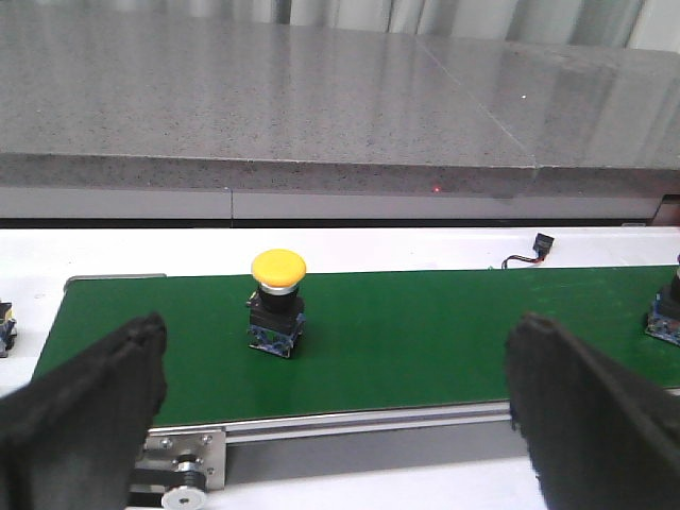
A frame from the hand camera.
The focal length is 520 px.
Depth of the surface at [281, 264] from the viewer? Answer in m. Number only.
0.35
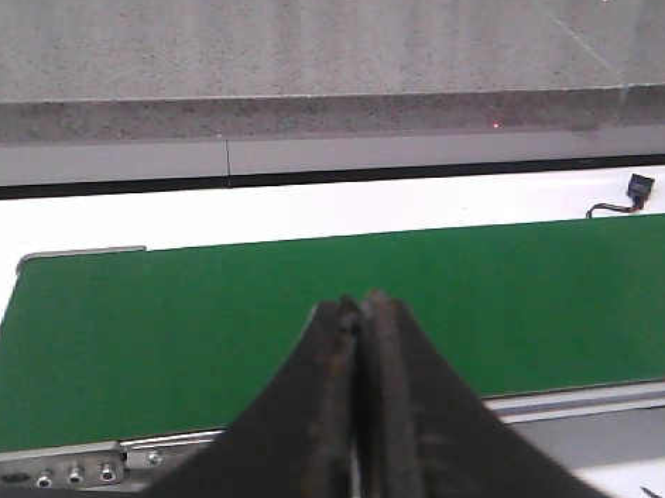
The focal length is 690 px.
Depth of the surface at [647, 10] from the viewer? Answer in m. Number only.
0.81
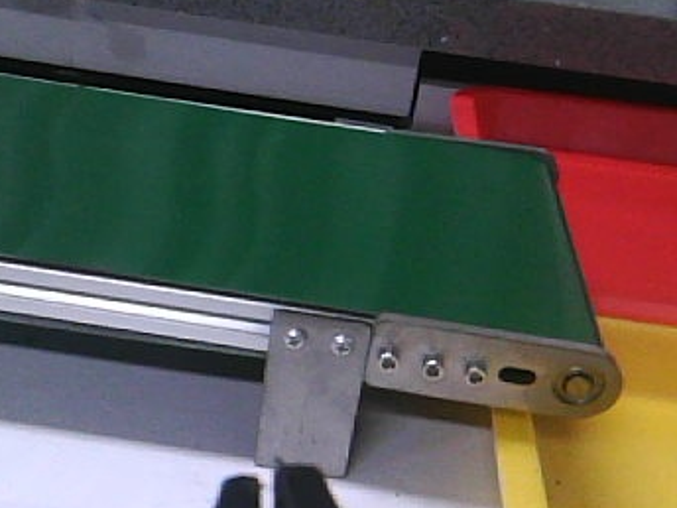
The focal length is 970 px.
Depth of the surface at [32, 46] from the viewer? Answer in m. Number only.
0.63
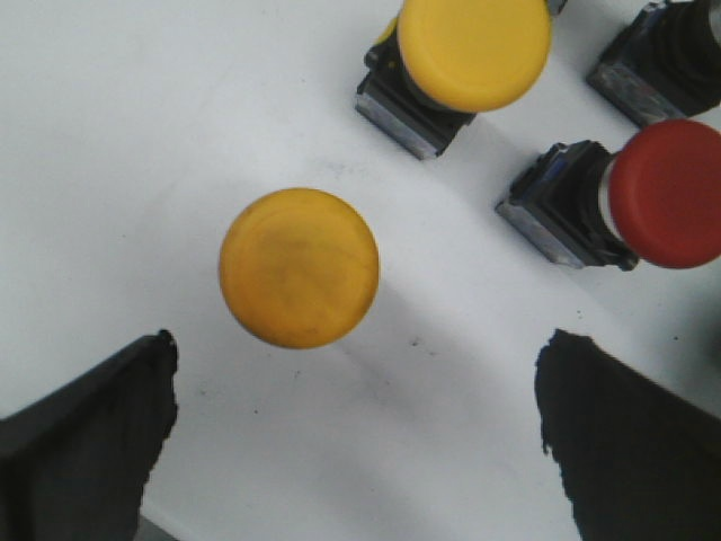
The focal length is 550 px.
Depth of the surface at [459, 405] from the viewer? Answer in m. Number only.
0.21
